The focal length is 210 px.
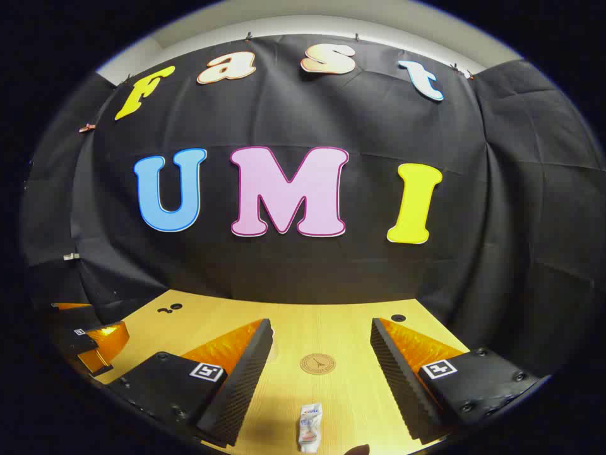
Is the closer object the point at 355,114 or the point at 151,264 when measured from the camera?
the point at 355,114

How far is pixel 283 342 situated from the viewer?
48.6cm

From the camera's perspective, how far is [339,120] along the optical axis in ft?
1.811

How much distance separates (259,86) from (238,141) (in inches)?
9.40

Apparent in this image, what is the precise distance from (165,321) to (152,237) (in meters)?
0.353

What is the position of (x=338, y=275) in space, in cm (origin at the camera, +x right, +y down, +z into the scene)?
(12.2, 18.7, 67.6)

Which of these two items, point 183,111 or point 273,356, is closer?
point 273,356

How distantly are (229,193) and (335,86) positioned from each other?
21.10 inches

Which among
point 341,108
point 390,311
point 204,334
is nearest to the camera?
point 204,334

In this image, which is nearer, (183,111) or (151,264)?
(183,111)

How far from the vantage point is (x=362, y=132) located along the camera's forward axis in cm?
56.2

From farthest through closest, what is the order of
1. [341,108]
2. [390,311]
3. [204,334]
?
[390,311], [341,108], [204,334]

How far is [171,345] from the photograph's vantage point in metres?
0.394

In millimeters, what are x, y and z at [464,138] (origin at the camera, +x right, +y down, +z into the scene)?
(639, -419, 550)

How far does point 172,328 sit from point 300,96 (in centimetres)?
93.0

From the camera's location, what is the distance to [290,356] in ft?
1.400

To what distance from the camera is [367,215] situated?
2.048ft

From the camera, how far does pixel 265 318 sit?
0.612m

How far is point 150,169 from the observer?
544mm

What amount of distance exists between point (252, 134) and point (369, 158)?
0.373 metres

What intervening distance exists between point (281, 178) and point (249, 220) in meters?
0.175

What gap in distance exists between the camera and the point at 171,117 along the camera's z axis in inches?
19.65

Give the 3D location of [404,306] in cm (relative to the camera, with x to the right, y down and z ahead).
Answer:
(38.9, 34.6, 66.4)
